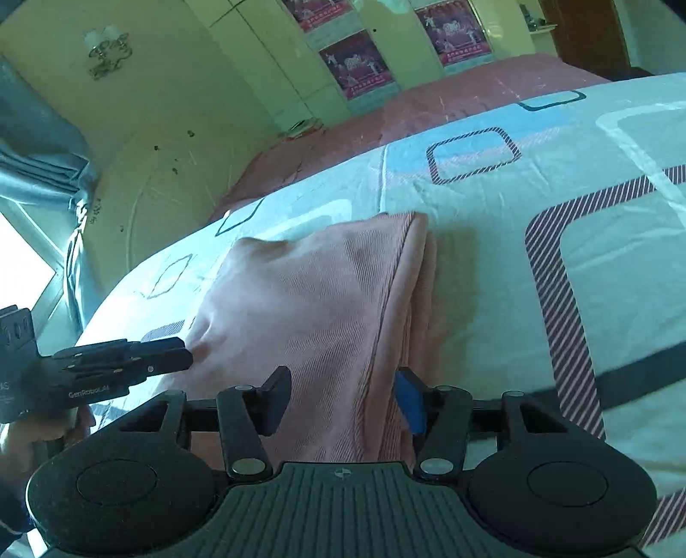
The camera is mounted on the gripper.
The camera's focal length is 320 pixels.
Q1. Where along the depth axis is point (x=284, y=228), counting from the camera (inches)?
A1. 16.8 in

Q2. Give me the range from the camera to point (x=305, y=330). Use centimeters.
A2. 23.3 cm

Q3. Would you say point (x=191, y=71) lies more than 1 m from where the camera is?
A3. Yes

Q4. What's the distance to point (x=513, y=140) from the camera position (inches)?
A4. 11.8 in

